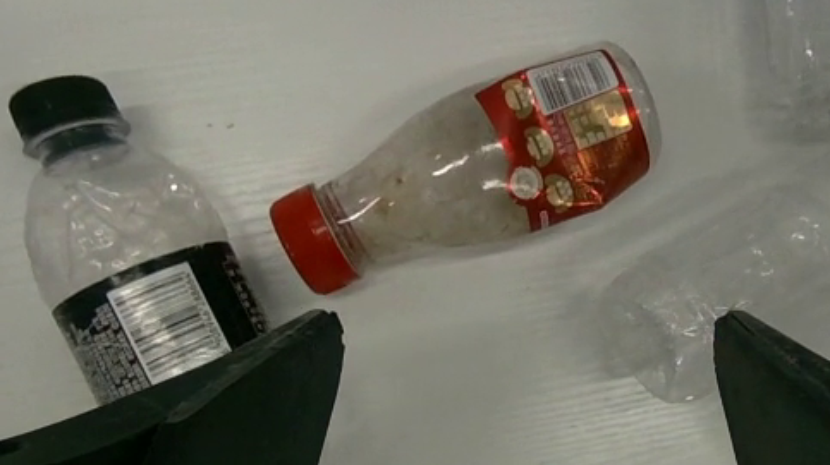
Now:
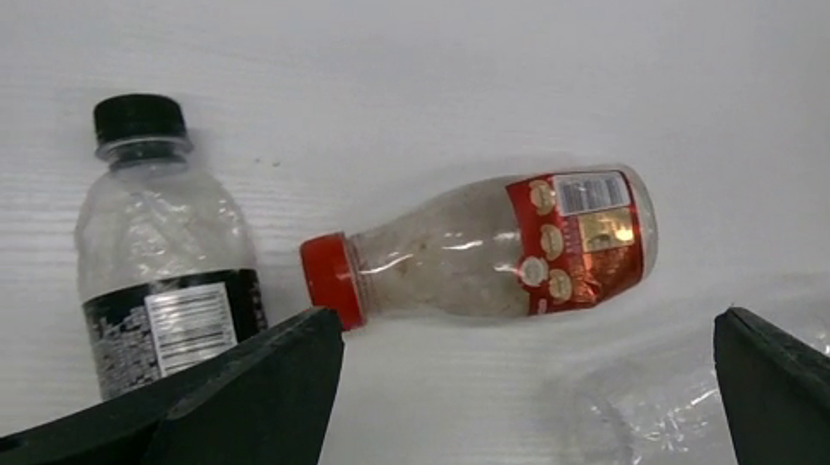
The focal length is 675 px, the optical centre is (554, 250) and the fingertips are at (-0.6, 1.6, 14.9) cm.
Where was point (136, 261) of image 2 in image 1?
[87, 258]
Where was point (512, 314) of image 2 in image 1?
[514, 234]
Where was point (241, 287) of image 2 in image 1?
[210, 261]
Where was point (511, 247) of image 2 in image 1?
[495, 161]
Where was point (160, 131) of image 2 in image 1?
[86, 114]
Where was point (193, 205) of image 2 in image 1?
[139, 186]
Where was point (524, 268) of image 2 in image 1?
[515, 181]
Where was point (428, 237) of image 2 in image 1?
[403, 169]
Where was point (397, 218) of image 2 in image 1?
[368, 156]
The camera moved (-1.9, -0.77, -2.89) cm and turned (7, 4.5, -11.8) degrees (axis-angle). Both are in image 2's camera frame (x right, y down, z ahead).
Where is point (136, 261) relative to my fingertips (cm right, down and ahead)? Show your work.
Match in image 1: (87, 258)
Lens distortion: small
Without the rotation = (87, 258) rotated by (-7, -4.5, 11.8) degrees = (4, 236)
Shift in x = 4 - 136 = -132 px
Pixels from centre = 4 - 554 = -550 px
Depth = (focal length · move right - pixels from centre · move ahead) / shift = (675 · (-1.9) - (-550) · (-2.89)) / (-132) = (-1282.5 - 1589.5) / (-132) = -2872 / (-132) = 21.8 cm
Right of the camera ≈ -13.7 cm
Down from the camera ≈ 0.4 cm
From the fingertips = (right, down, depth) - fingertips = (-13.7, 0.4, 21.8) - (-0.6, 1.6, 14.9) = (-13.1, -1.2, 6.9) cm
If I closed now, would that point be between the fingertips? no
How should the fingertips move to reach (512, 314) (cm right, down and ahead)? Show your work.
Match in image 1: (514, 234)
Lens distortion: small
Without the rotation = (514, 234) rotated by (-7, -4.5, 11.8) degrees = (456, 303)
Shift in x = 456 - 512 = -56 px
Pixels from centre = 456 - 554 = -98 px
Depth = (focal length · move right - pixels from centre · move ahead) / shift = (675 · (-1.9) - (-98) · (-2.89)) / (-56) = (-1282.5 - 283.22) / (-56) = -1565.72 / (-56) = 28.0 cm
Right of the camera = (x - centre x) · depth / focal length = (512 - 554) · 28.0 / 675 = -1.7 cm
Down from the camera = (y - centre y) · depth / focal length = (314 - 250) · 28.0 / 675 = 2.7 cm
From the fingertips = (right, down, depth) - fingertips = (-1.7, 2.7, 28.0) - (-0.6, 1.6, 14.9) = (-1.1, 1.1, 13.1) cm
If I closed now, would that point be between the fingertips? no
